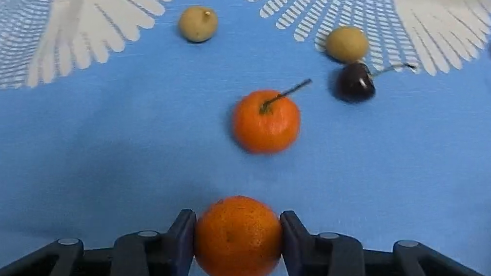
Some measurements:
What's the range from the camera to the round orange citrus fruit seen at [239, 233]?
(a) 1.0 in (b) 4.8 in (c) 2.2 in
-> (b) 4.8 in
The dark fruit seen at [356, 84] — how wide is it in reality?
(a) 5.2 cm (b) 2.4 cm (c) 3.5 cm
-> (b) 2.4 cm
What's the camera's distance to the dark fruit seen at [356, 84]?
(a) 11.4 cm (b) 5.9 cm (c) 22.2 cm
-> (c) 22.2 cm
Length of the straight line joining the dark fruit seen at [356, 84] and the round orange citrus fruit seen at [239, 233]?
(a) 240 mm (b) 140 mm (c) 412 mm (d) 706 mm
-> (b) 140 mm
